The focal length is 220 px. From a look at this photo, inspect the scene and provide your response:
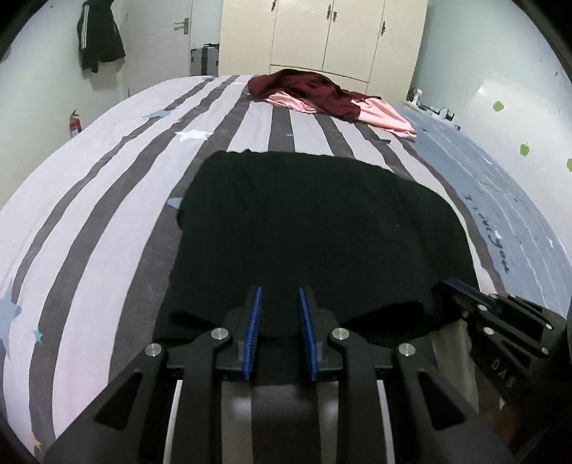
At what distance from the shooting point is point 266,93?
1.674 ft

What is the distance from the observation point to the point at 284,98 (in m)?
0.50

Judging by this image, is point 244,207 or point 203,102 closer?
point 244,207

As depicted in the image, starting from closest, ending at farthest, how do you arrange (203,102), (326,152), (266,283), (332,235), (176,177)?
(266,283), (332,235), (176,177), (326,152), (203,102)

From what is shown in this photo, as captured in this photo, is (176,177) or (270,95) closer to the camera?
(176,177)

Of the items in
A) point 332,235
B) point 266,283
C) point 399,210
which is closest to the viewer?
point 266,283

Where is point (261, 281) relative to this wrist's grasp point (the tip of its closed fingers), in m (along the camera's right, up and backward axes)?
(-0.011, 0.004, -0.008)

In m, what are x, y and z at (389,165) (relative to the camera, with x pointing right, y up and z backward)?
(0.190, 0.116, -0.330)

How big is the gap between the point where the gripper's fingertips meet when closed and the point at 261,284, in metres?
0.01

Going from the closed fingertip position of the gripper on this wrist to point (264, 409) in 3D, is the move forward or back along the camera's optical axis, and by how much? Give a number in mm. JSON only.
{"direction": "back", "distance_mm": 31}

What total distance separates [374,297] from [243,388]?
0.10m

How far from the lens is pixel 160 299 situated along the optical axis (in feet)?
0.46

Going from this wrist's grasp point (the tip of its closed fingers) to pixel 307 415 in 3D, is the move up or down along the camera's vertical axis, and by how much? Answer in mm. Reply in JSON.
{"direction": "down", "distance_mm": 77}

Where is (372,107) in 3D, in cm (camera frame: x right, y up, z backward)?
(28.2, 38.2, -54.1)

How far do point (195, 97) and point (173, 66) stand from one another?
6.151 ft

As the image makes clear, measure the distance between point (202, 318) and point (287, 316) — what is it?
0.05 meters

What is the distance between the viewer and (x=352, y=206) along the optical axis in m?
0.18

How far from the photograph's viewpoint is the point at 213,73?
138.5 centimetres

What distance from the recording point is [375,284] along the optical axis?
140 mm

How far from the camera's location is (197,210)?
0.16 m

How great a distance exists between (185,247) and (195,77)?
3.644 feet

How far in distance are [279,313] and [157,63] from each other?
8.662 feet

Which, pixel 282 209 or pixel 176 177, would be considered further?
pixel 176 177

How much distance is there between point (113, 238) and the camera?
0.17 m

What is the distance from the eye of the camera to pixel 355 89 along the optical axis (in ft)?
4.66

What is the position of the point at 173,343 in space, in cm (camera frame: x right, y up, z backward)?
(-6.2, -6.4, -10.5)

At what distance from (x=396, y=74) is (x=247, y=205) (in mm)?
1980
